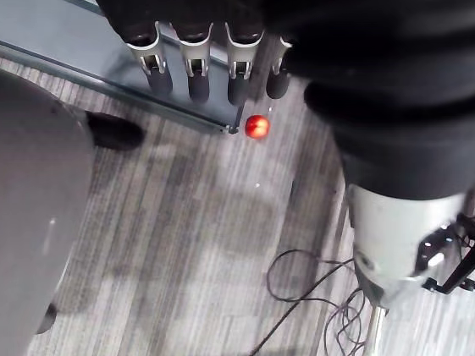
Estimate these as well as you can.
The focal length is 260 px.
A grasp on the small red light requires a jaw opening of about 5.9 cm.
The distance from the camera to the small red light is 63.1 cm.
